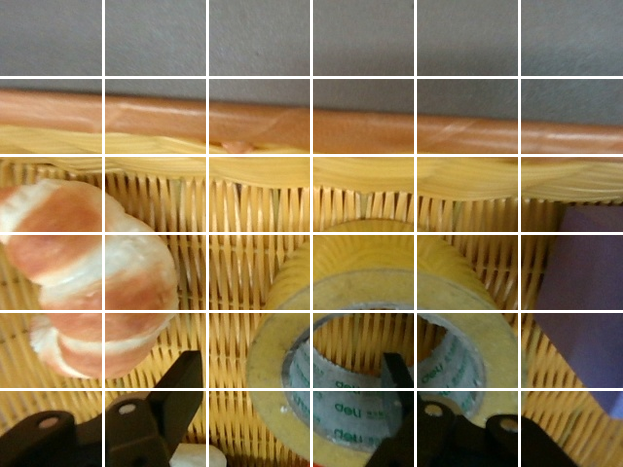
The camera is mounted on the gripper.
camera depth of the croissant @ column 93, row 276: 14.6 cm
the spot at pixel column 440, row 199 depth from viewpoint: 17.2 cm
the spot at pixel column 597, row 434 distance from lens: 21.8 cm
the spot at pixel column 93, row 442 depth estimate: 10.2 cm
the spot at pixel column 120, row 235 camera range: 15.3 cm
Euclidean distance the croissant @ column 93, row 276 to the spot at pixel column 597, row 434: 27.9 cm
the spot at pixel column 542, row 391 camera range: 20.9 cm
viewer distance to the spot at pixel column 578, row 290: 15.3 cm
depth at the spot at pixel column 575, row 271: 15.6 cm
